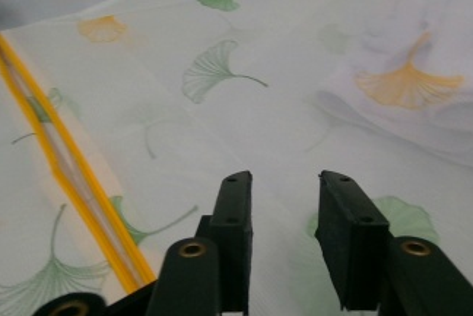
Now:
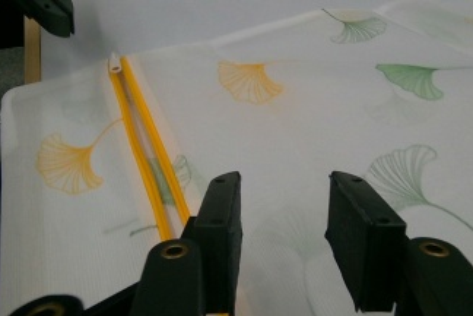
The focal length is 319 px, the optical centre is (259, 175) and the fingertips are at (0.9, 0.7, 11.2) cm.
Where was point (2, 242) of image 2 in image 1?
out of view
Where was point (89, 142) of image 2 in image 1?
out of view
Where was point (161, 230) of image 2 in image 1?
[39, 137]
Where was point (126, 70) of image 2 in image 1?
[1, 42]
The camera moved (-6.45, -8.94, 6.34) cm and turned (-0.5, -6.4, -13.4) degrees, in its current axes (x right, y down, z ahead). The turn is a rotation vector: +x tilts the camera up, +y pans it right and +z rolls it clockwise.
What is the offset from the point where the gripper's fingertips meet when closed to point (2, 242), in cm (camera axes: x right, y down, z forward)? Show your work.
Match in image 1: out of view, so can't triangulate
Estimated depth ≈ 16.4 cm
Right of the camera ≈ -13.4 cm
Down from the camera ≈ 3.5 cm
Offset = (right, down, depth) - fingertips = (-13.4, 3.5, 16.4) - (0.9, 0.7, 11.2) = (-14.3, 2.8, 5.2) cm
Between the fingers? no
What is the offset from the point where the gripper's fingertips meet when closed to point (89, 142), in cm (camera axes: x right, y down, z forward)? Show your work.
Match in image 1: out of view, so can't triangulate
Estimated depth ≈ 20.4 cm
Right of the camera = (x - centre x) × depth / focal length = (89 - 259) × 20.4 / 319 = -10.9 cm
Down from the camera = (y - centre y) × depth / focal length = (142 - 175) × 20.4 / 319 = -2.1 cm
Offset = (right, down, depth) - fingertips = (-10.9, -2.1, 20.4) - (0.9, 0.7, 11.2) = (-11.8, -2.8, 9.2) cm
Between the fingers? no
